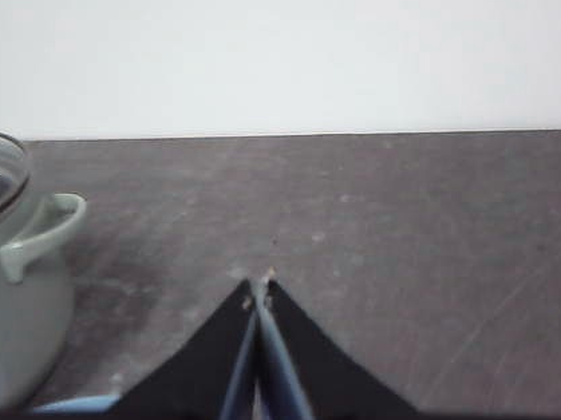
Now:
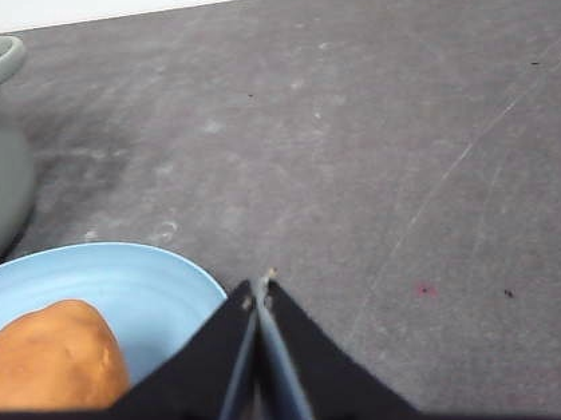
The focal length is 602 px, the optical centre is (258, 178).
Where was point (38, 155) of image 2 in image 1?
[72, 281]
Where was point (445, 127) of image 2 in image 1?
[455, 306]
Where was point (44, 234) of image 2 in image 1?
[74, 371]
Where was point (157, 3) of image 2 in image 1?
[191, 130]
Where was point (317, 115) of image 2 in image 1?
[336, 274]
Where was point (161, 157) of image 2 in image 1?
[188, 299]
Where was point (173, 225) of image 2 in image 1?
hidden
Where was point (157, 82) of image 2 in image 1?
[187, 215]
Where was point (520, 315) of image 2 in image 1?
out of view
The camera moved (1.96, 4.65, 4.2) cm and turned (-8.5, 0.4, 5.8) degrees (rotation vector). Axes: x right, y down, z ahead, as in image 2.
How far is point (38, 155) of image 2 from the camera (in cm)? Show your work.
Same point in image 1: (72, 281)
Lens distortion: small
Corrected for the turn = (72, 281) rotated by (8.5, -0.4, -5.8) degrees = (77, 209)
Parallax in y = 209 - 155 = 54 px
Pixels from centre = 209 - 178 = 31 px
Depth = (focal length * move down - pixels from centre * move ahead) / parallax = (602 * 4.65 - 31 * 4.2) / 54 = (2799.3 - 130.2) / 54 = 2669.1 / 54 = 49.4 cm
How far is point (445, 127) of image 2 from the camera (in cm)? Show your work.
Same point in image 1: (455, 306)
Lens distortion: small
Corrected for the turn = (455, 306) rotated by (8.5, -0.4, -5.8) degrees = (454, 195)
Parallax in y = 195 - 127 = 68 px
Pixels from centre = 195 - 178 = 17 px
Depth = (focal length * move down - pixels from centre * move ahead) / parallax = (602 * 4.65 - 17 * 4.2) / 68 = (2799.3 - 71.4) / 68 = 2727.9 / 68 = 40.1 cm
